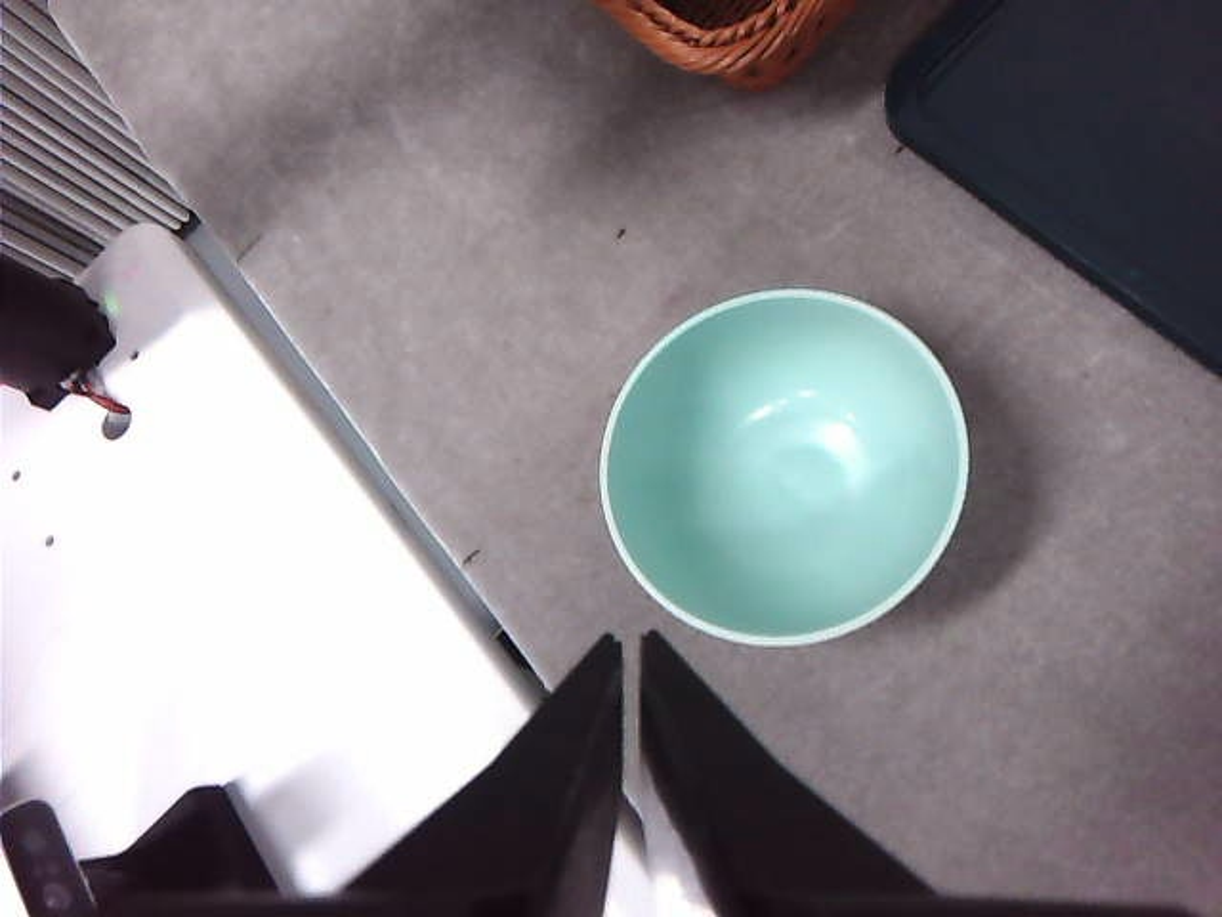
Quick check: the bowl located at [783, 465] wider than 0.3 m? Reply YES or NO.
NO
